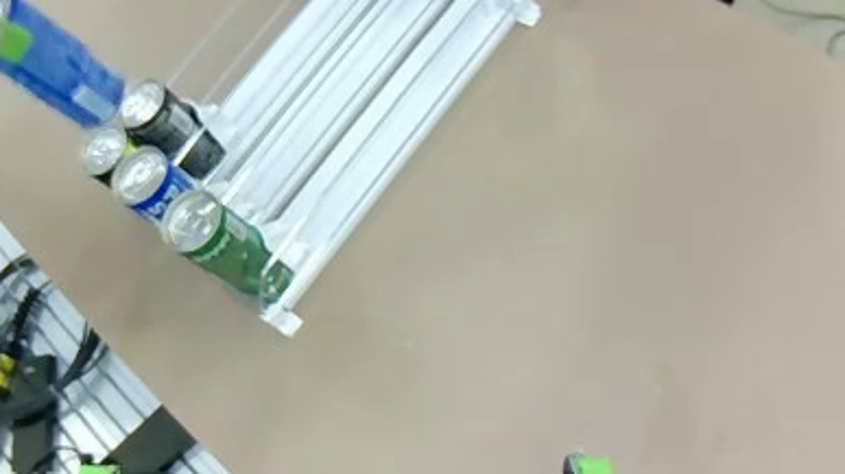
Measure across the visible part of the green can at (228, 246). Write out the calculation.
Actual span ≈ 4.5 cm
Endpoints: (210, 271), (245, 224)
Apparent span = √((245 - 210)² + (271 - 224)²) = 59 px
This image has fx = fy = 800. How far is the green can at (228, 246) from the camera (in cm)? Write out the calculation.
Distance = focal length × actual span / apparent span = 800 × 4.5 / 59 = 61.0 cm
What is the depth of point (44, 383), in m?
0.932
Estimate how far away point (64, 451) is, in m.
0.897
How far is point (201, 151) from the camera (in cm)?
74.5
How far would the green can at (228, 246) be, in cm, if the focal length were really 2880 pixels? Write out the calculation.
Distance = focal length × actual span / apparent span = 2880 × 4.5 / 59 = 219.7 cm
